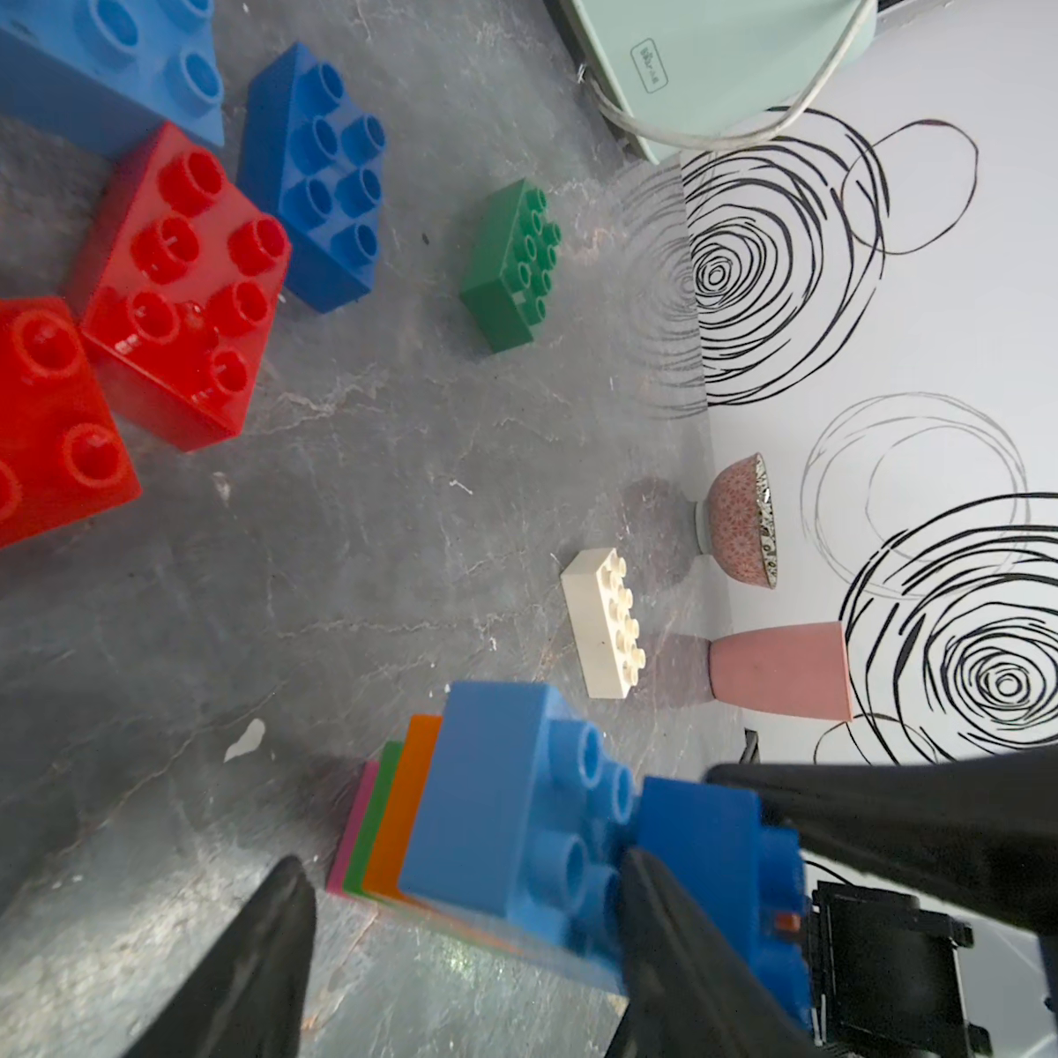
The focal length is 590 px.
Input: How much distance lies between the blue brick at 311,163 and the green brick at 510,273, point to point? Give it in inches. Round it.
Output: Approx. 4 inches.
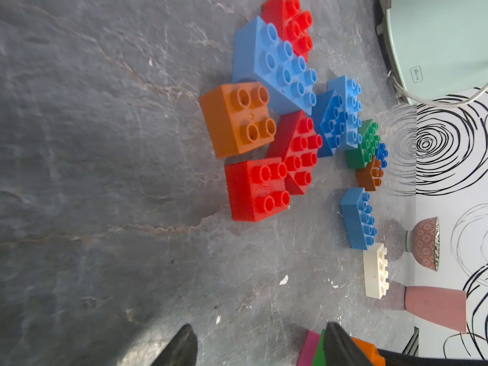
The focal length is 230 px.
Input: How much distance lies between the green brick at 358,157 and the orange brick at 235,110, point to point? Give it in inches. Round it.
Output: Approx. 8 inches.
